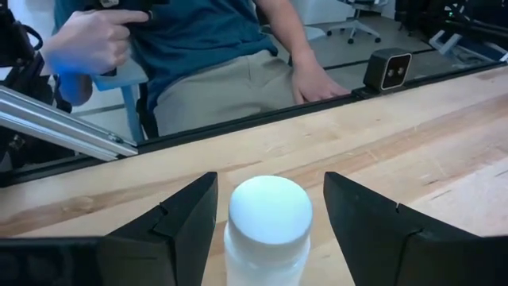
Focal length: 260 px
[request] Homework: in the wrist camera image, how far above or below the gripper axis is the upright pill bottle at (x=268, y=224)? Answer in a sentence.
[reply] The TCP, moving up or down in the tool frame to center on the upright pill bottle at (x=268, y=224), needs to go 1.0 centimetres down.
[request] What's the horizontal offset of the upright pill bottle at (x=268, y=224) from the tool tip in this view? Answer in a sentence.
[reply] The left-right offset of the upright pill bottle at (x=268, y=224) with respect to the end effector is 0.4 centimetres to the left.
